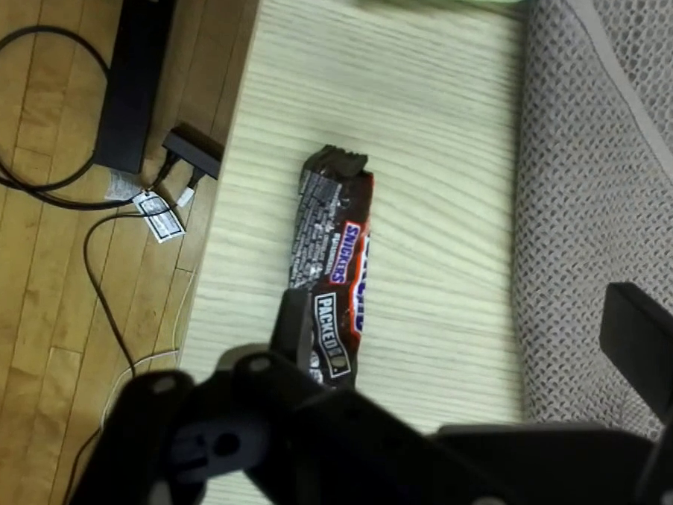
i need the depth for the crumpled taupe towel located at 580,208
(in centimeters) No need to be exact. Digits only. Answer: 24
Could you check if pixel 372,425 is closer to the camera than 5.1 cm? Answer: No.
Estimate depth: pixel 585,388. (in centimeters) No need to be exact. Digits only. Answer: 26
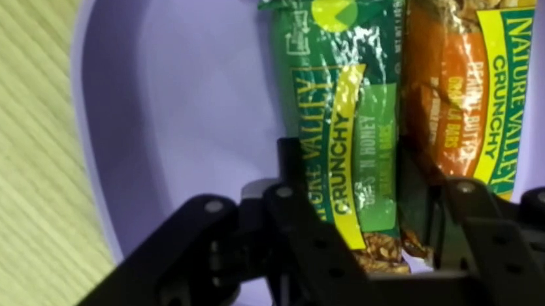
i need the depth for the purple tray located at 191,36
(in centimeters) No need to be exact. Digits only. Answer: 17
Could you check if pixel 227,147 is closer to the camera than 40 cm? Answer: Yes.
Estimate depth: pixel 98,46. (in centimeters) No need to be exact. Digits only. Answer: 14
